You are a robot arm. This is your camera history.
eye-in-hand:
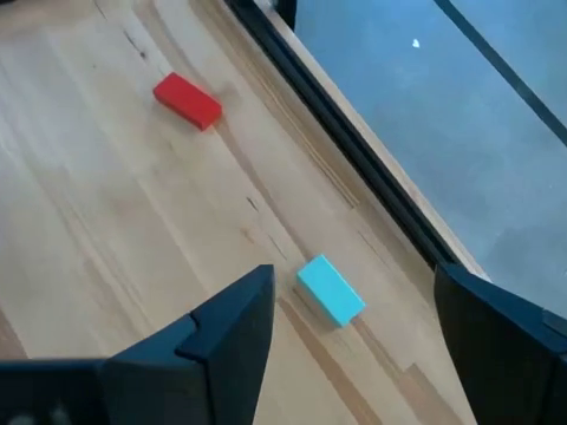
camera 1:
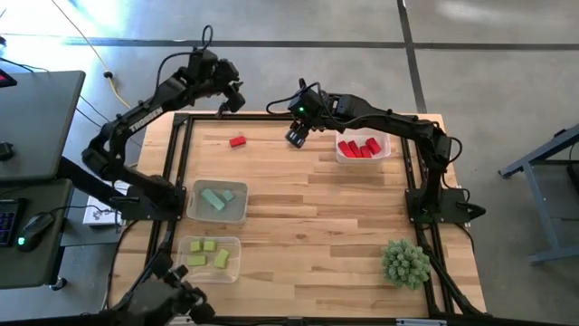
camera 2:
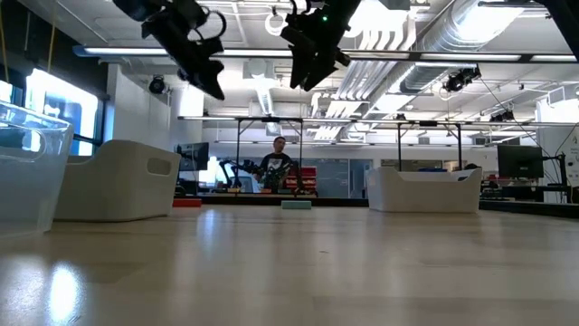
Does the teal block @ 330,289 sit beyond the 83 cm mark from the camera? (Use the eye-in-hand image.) no
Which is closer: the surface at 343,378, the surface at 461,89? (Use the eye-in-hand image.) the surface at 343,378
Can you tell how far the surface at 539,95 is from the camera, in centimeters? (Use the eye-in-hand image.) approx. 157.0 cm
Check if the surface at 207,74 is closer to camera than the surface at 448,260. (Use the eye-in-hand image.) no
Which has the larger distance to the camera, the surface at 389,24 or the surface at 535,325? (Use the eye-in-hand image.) the surface at 389,24
